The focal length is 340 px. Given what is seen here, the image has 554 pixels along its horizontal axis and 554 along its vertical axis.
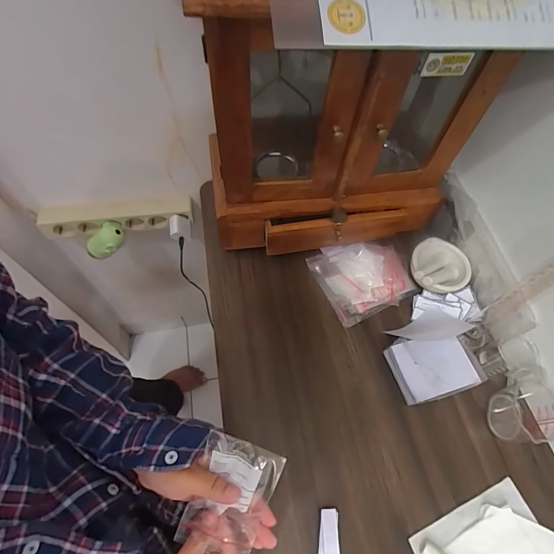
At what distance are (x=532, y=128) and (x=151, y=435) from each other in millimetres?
579

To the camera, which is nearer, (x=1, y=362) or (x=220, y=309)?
(x=1, y=362)

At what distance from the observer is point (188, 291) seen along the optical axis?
1.068 m

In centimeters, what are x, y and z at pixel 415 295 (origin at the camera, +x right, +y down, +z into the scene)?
(23.8, 3.0, 58.0)

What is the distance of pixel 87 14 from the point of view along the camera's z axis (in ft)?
1.448

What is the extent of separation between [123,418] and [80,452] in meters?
0.055

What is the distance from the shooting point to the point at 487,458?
18.93 inches

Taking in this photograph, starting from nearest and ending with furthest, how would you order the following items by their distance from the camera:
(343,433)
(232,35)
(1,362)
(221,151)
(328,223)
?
(1,362)
(232,35)
(221,151)
(343,433)
(328,223)

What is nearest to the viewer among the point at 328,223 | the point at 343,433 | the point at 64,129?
the point at 343,433

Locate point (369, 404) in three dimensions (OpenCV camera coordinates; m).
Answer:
(0.138, 0.186, 0.512)

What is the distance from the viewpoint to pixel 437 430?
1.636 feet

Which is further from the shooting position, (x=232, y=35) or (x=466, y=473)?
(x=466, y=473)

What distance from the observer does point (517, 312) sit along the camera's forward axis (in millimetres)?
484

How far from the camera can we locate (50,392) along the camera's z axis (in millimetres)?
337

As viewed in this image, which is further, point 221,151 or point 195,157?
point 195,157

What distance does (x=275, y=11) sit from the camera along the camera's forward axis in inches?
10.90

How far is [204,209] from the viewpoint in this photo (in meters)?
0.655

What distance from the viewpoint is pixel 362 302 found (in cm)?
57.5

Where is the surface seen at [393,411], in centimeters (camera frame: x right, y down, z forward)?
(17.2, 19.7, 50.7)

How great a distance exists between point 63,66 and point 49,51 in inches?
1.01

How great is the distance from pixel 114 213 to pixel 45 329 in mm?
411

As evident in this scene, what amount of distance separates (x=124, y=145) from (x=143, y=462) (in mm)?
557

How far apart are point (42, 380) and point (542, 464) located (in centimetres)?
62.2
